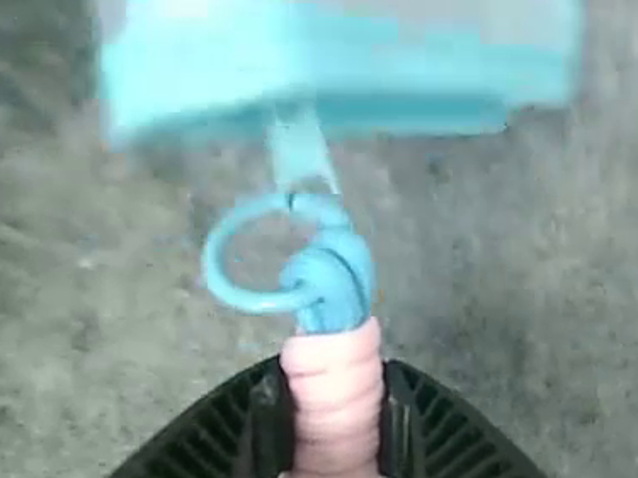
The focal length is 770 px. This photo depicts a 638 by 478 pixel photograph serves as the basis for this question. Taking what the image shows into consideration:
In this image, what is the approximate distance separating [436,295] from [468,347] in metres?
0.015

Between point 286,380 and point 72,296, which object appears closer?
point 286,380

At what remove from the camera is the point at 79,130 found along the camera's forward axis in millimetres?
180

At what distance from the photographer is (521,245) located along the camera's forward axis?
0.187m

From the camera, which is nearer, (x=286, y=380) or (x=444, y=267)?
(x=286, y=380)

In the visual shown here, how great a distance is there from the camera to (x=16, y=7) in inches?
7.11

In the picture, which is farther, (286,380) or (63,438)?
(63,438)

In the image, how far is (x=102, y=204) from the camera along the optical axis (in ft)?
0.589

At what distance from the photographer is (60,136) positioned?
0.590ft

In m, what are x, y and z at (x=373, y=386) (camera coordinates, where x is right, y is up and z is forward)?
(0.008, -0.023, 0.119)

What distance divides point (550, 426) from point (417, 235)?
0.058 m

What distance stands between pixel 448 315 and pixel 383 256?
0.071ft

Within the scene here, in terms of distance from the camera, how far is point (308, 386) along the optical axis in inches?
4.59

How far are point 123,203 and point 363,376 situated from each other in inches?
3.39

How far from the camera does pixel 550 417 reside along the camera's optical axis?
0.185m

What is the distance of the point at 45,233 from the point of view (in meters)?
0.178

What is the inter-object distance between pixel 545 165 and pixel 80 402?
0.123 meters

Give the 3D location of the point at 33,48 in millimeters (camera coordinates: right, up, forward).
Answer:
(-64, 43, 180)

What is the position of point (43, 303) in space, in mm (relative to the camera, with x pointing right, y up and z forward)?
(-61, -15, 178)

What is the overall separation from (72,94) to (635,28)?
0.139 meters

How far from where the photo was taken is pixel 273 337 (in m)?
0.181
